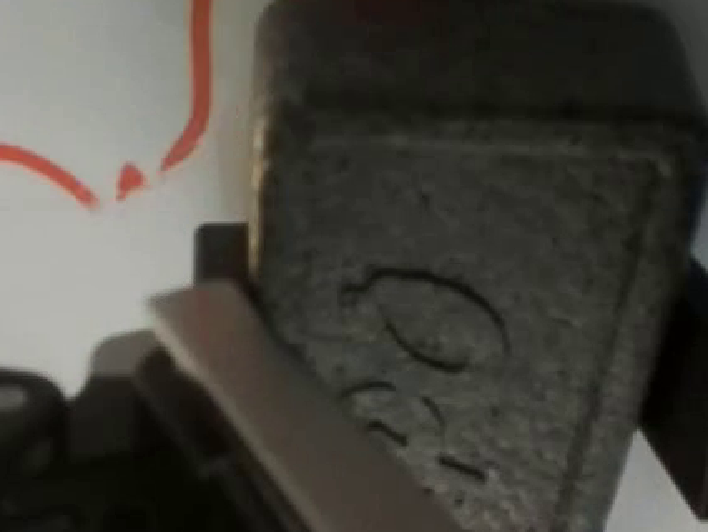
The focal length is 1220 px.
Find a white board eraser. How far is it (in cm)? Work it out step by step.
Pixel: (477, 236)
Opposite edges: (250, 267), (682, 285)
Apparent size = sqrt((682 - 250)^2 + (285 - 267)^2) = 432 px
Actual size ≈ 4.9 cm
Depth = focal length * actual size / apparent size = 1220 * 4.9 / 432 = 13.8 cm
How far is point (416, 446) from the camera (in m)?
0.153
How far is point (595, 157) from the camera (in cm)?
13.1
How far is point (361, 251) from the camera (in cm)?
13.9
